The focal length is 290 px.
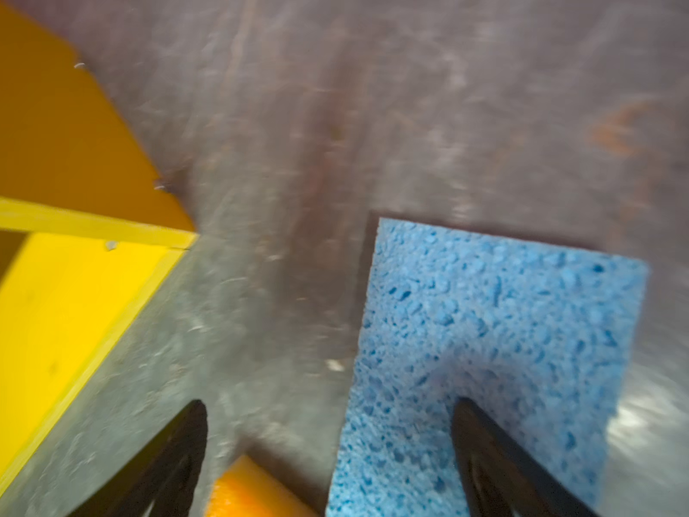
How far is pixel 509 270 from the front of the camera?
105mm

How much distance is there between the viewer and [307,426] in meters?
0.13

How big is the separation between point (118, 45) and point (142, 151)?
8.0cm

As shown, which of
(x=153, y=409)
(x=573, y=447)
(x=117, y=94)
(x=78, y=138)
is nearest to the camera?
(x=573, y=447)

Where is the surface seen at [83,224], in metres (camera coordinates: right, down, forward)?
(-0.100, -0.012, 0.104)

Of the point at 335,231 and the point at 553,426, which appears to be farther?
the point at 335,231

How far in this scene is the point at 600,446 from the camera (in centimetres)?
9.7

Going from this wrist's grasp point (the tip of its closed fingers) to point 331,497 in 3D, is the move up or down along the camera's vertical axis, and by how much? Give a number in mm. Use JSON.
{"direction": "down", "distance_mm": 45}

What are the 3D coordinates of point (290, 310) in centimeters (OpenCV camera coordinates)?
(-2.6, 2.3, 13.6)

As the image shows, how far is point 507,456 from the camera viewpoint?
0.07 m

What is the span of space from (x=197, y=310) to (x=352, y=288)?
0.09 metres

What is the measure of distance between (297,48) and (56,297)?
0.21 meters

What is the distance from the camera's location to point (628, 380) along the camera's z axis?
3.84 inches

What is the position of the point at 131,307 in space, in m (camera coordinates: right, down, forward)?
(-0.123, 0.026, 0.159)

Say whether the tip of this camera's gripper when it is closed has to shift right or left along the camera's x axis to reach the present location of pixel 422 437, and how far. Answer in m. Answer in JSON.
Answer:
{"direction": "right", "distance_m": 0.036}

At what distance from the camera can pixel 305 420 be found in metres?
0.13

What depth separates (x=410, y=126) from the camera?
0.12m

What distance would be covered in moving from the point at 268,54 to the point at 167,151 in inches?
3.11

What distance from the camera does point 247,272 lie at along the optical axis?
14.4cm

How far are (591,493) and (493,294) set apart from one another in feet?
0.20

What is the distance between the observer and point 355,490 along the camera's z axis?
0.12 metres

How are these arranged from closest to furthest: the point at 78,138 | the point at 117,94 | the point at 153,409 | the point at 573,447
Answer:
the point at 573,447 → the point at 78,138 → the point at 153,409 → the point at 117,94

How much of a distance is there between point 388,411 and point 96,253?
0.599 ft

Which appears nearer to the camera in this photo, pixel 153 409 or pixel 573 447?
pixel 573 447

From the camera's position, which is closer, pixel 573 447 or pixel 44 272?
pixel 573 447

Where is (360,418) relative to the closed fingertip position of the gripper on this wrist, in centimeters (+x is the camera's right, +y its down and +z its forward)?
(1.4, 1.2, 2.4)

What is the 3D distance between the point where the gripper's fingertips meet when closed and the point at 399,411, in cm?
3.4
